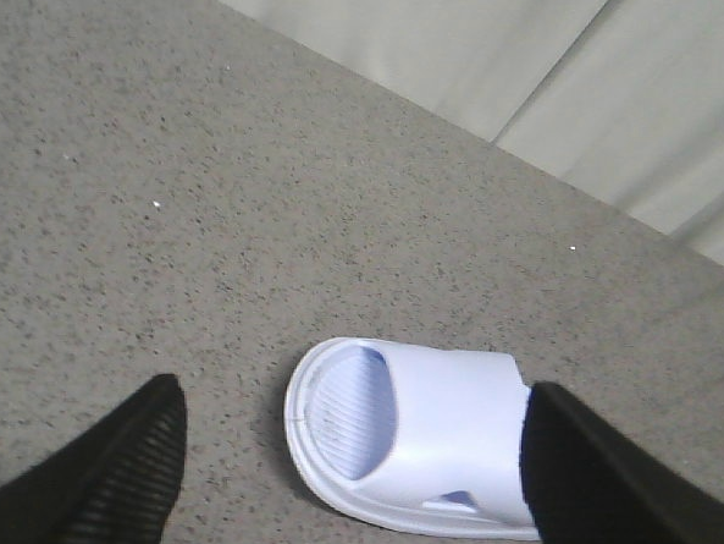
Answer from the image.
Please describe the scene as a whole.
A white object with a rounded, ridged base and a broad curved band across it lies on a grey speckled surface. Two dark gripper fingers, out of focus, extend into the view from the lower corners. A pale, plain backdrop with a vertical seam or fold is visible at the upper right.
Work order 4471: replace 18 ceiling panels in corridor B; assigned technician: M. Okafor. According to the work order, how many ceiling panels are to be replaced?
18 ceiling panels.
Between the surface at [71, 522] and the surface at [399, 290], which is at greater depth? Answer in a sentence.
In terms of distance to the camera, between the surface at [71, 522] and the surface at [399, 290] the larger belongs to the surface at [399, 290].
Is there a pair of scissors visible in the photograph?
No, there are no scissors visible in the photograph.
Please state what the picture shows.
The picture shows a white, slipper-like plastic object resting on a speckled grey surface, with two dark gripper fingers at the lower edge.
